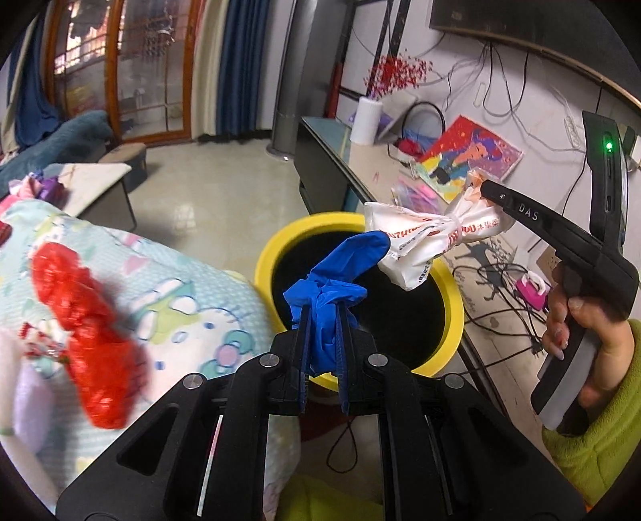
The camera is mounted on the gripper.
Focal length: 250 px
- Along the viewing direction, how far away is pixel (270, 372) in mm?
- Maybe 69 millimetres.
- Which of pixel (135, 118) and pixel (373, 252) is the camera farther from?
- Pixel (135, 118) is the more distant one.
- Could you work out the distance between pixel (513, 131) and pixel (373, 252) in mm?
- Estimated: 776 millimetres.
- quick q: pixel (458, 293) farther from cam than pixel (355, 131)? True or false?
- False.
- Looking at this photo, is pixel (513, 131) or pixel (345, 346) farther from where the picture was taken?
- Probably pixel (513, 131).
- What's the length of the vector from pixel (345, 346) to pixel (270, 372) in mm?
- My estimate is 28 millimetres.
